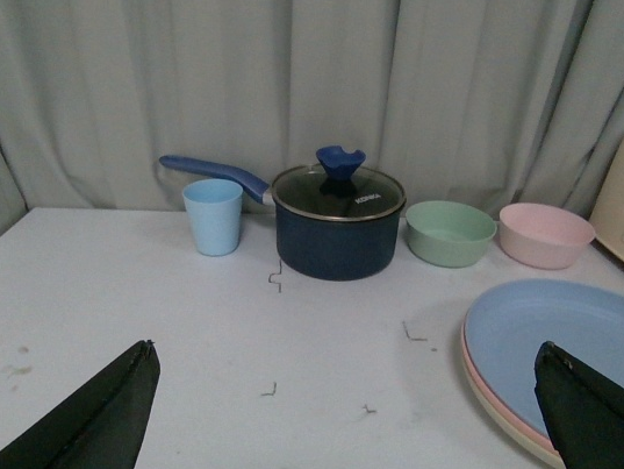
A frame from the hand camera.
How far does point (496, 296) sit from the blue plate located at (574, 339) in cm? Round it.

9

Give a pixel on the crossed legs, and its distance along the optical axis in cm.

Crossed legs not found

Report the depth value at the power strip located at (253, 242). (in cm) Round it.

Power strip not found

